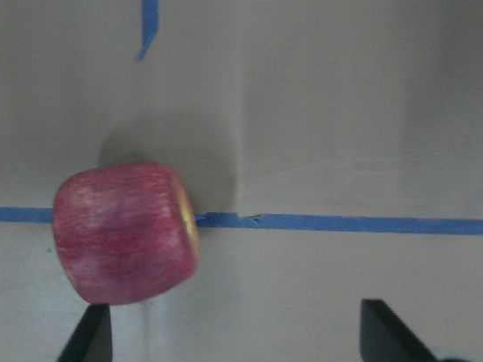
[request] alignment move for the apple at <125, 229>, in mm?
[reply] 50 mm left / 19 mm up
